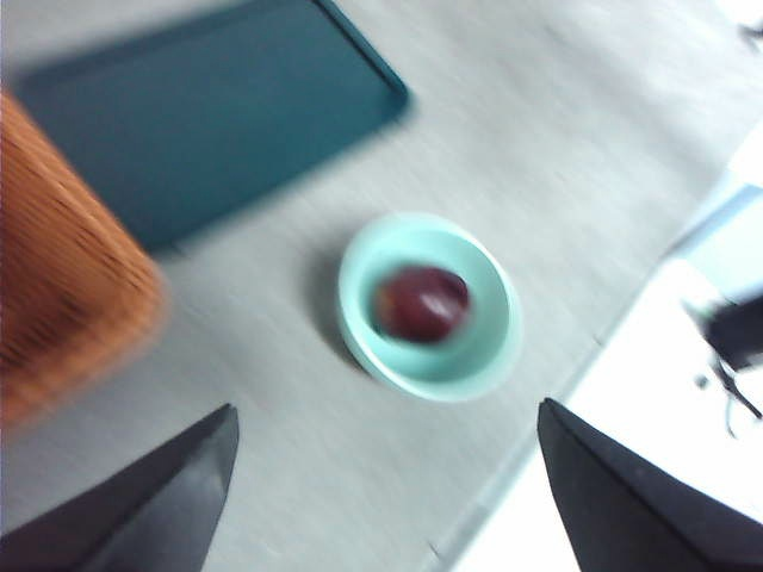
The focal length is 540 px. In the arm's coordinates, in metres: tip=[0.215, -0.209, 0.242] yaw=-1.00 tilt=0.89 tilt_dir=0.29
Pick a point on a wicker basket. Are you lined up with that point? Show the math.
Wicker basket: pixel (80, 288)
Spot straight below the gripper: (266, 512)
Gap right in the picture ≈ -0.114 m
Gap up in the picture ≈ 0.105 m
Picture right, in the arm's axes = (cos(yaw), sin(yaw)) = (cos(-1.00), sin(-1.00)) = (0.540, -0.841)
Picture up, in the arm's axes = (-sin(yaw), cos(yaw)) = (0.841, 0.540)
Move = gap right × picture right + gap up × picture up = -0.114 × (0.540, -0.841) + 0.105 × (0.841, 0.540) = (0.027, 0.153) m
Target = tip + move = (0.215, -0.209) + (0.027, 0.153) = (0.242, -0.056) m
Length of the move = √(0.027² + 0.153²) = 0.155 m
Lined up (within 0.02 m)? 0.155 ≥ 0.02, so no
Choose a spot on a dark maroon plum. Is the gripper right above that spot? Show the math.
Dark maroon plum: pixel (420, 303)
Spot straight below the gripper: (266, 512)
Gap right in the picture ≈ 0.075 m
Gap up in the picture ≈ 0.116 m
Picture right, in the arm's axes = (cos(yaw), sin(yaw)) = (cos(-1.00), sin(-1.00)) = (0.540, -0.841)
Picture up, in the arm's axes = (-sin(yaw), cos(yaw)) = (0.841, 0.540)
Move = gap right × picture right + gap up × picture up = 0.075 × (0.540, -0.841) + 0.116 × (0.841, 0.540) = (0.138, 0.000) m
Target = tip + move = (0.215, -0.209) + (0.138, 0.000) = (0.353, -0.209) m
Length of the move = √(0.138² + 0.000²) = 0.138 m
Lined up (within 0.02 m)? 0.138 ≥ 0.02, so no
